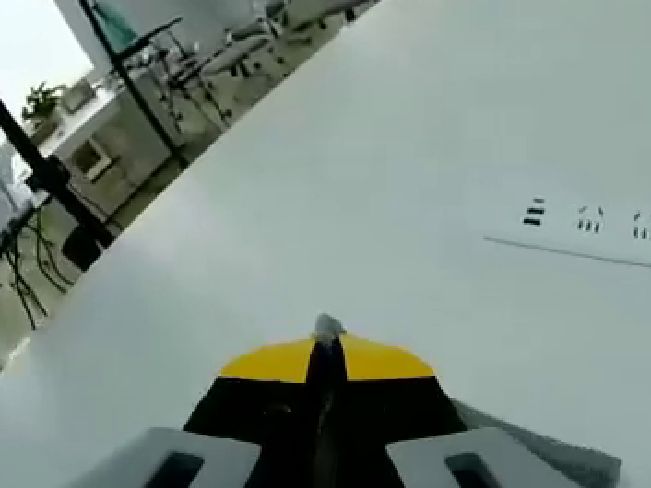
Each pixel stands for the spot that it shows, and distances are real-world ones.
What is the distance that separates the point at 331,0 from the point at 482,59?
2.142 meters

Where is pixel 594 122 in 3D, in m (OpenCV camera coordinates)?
(0.243, -0.095, 0.277)

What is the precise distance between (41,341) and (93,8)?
149.0 cm

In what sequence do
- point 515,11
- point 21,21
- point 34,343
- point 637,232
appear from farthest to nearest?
point 21,21
point 515,11
point 34,343
point 637,232

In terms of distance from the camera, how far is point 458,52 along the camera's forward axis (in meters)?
0.461

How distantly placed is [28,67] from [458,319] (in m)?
4.723

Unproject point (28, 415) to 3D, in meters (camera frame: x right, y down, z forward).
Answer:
(-0.339, 0.227, 0.331)

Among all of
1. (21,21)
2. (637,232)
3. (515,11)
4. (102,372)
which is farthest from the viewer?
(21,21)

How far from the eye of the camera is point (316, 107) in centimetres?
52.5

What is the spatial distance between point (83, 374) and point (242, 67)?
285.1 centimetres

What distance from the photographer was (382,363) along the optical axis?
9.7 centimetres

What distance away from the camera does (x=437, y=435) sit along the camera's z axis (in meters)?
0.067

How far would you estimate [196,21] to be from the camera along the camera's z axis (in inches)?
156.31

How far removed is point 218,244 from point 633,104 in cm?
44.0

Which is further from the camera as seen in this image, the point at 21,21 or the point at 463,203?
the point at 21,21

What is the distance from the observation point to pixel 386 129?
16.21 inches

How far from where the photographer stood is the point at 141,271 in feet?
1.413

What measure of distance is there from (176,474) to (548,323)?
0.704ft

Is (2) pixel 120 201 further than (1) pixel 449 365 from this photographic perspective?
Yes

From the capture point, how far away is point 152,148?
277.2 centimetres

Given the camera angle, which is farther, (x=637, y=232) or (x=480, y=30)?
(x=480, y=30)

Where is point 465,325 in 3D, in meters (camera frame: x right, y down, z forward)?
(0.086, 0.053, 0.231)

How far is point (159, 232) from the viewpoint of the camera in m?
0.477
